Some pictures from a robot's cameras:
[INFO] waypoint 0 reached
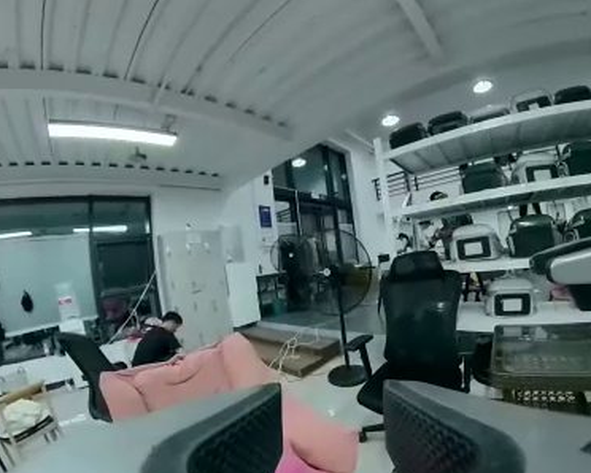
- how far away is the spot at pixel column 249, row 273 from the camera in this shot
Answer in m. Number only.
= 3.93
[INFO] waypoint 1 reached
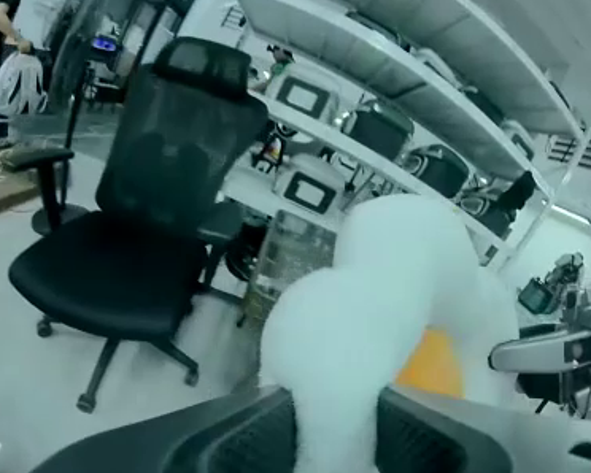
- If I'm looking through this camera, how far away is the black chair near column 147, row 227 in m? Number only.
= 0.81
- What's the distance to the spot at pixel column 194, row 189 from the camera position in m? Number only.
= 0.81
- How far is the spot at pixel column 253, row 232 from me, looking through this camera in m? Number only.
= 1.31
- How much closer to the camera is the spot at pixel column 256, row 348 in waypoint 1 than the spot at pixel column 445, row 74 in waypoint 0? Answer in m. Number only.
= 0.56
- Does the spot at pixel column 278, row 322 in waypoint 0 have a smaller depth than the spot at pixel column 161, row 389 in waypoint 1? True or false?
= false
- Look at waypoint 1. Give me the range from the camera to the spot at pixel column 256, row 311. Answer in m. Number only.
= 0.45
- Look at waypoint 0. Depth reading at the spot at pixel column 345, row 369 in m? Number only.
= 2.06
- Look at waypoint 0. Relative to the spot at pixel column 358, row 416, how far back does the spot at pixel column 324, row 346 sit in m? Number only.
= 1.07
